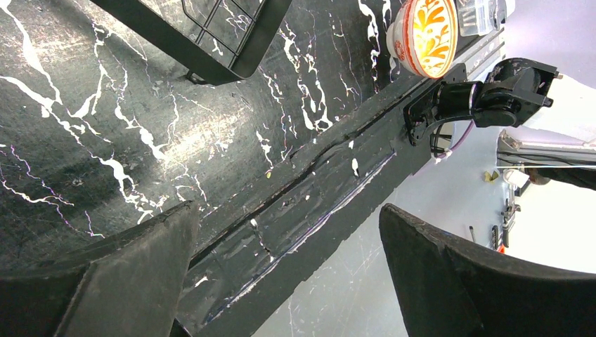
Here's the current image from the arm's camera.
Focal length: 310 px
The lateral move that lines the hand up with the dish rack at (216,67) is 0.050 m to the left.
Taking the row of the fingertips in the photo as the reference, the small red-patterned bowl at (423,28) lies above it.
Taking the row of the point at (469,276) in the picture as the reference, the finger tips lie above it.
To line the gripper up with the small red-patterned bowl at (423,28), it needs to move 0.185 m to the right.
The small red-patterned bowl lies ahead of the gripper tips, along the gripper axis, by 0.341 m.
